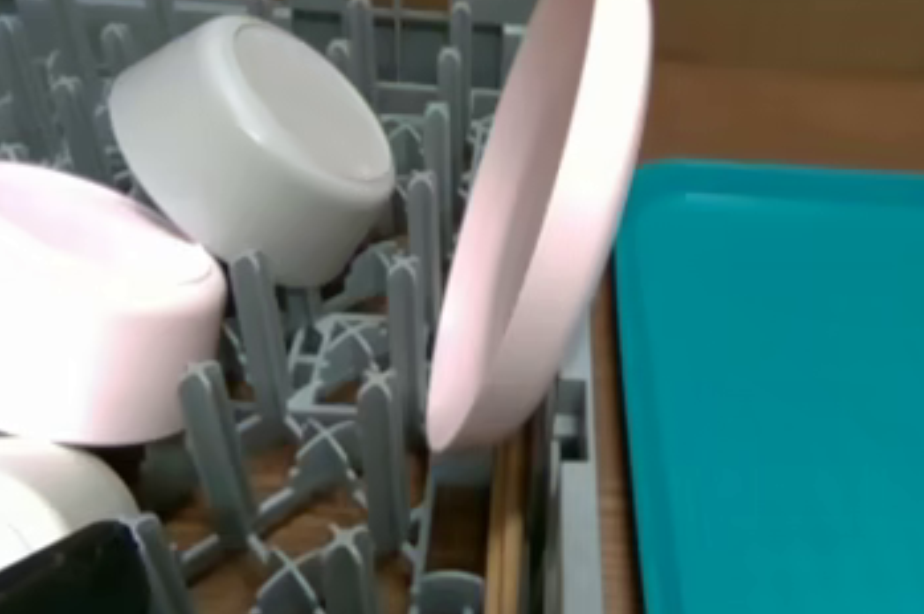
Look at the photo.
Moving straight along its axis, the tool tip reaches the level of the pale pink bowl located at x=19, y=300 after 13.9 cm.
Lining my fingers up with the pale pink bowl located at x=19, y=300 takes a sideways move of 15.1 cm left.
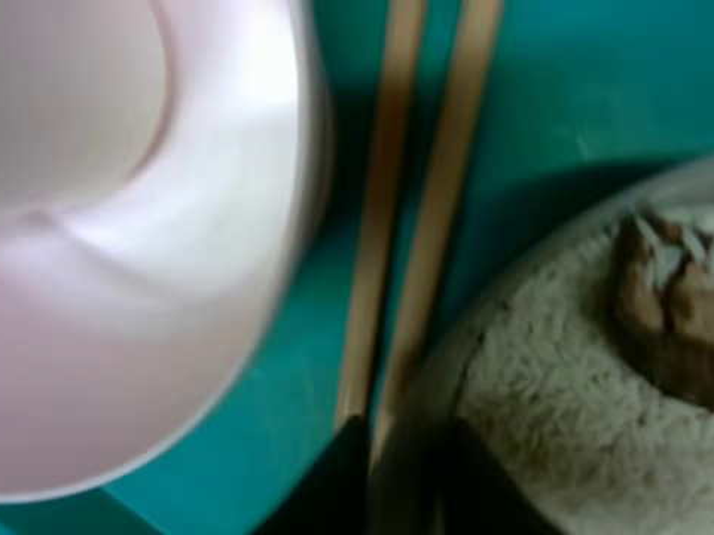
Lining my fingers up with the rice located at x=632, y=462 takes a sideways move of 4.5 cm right.
